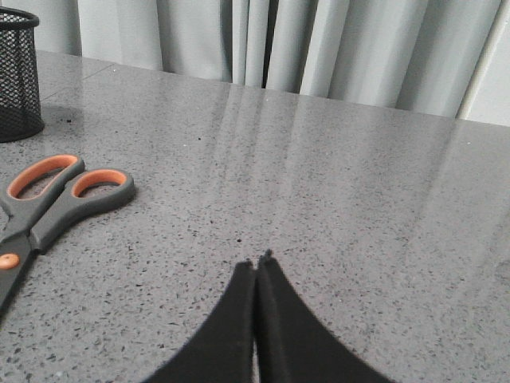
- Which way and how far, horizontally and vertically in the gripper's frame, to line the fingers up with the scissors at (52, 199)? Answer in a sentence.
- The gripper should go 5.2 inches to the left and 1.1 inches down.
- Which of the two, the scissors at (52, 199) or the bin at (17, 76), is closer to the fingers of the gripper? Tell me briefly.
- Pretty sure it's the scissors.
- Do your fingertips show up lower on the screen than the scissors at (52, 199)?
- Yes.
